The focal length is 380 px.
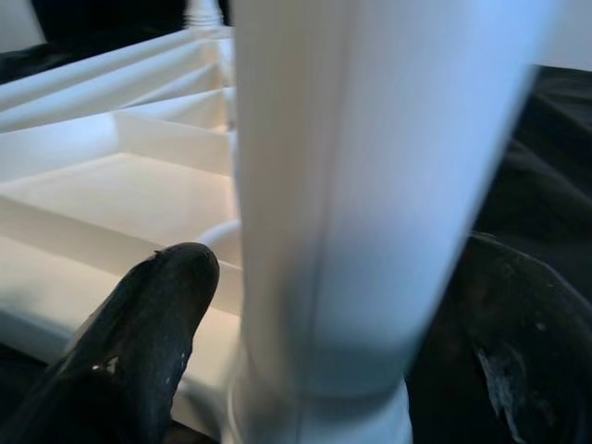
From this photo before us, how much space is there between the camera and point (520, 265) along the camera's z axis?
0.064 meters

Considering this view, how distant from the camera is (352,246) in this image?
54 millimetres

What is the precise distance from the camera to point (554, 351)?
6.4 centimetres

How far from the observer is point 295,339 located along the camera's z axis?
6.4cm

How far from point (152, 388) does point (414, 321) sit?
4.8cm

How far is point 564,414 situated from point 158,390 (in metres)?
0.069

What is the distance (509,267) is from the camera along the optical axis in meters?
0.065

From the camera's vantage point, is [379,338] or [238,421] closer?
[379,338]

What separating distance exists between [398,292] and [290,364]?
0.080 ft

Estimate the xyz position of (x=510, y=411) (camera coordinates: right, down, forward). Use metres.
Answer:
(0.035, 0.032, 0.060)

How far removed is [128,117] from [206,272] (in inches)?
7.68

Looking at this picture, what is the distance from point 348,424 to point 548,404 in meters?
0.037

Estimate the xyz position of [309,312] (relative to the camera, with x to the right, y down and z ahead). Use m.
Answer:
(0.002, 0.015, 0.061)

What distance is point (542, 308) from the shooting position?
66 millimetres

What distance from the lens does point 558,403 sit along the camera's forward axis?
6.2cm

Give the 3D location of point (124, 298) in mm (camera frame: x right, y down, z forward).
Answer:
(-31, 15, 67)

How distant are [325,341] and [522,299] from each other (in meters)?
0.038

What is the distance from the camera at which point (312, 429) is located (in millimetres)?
77

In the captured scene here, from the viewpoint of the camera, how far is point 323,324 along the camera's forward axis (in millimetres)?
61

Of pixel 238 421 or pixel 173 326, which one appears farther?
pixel 238 421
